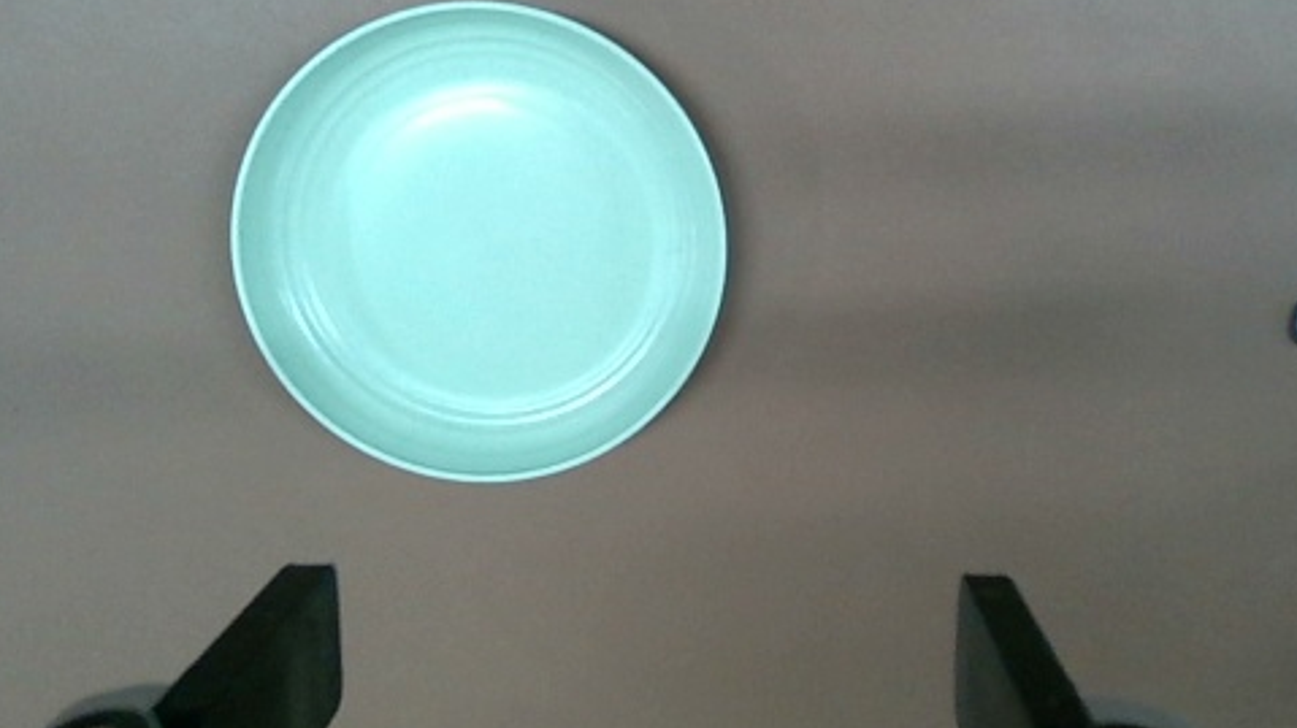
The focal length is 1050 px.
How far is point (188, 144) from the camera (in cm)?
43.6
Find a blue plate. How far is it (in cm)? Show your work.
Location: (483, 228)
Opposite edges: (234, 240), (724, 240)
Apparent size = 724 − 234 = 490 px
Physical size ≈ 19.8 cm
Distance from the camera = focal length × physical size ÷ apparent size = 1050 × 19.8 ÷ 490 = 42.4 cm
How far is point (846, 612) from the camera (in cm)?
49.3
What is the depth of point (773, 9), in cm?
44.1
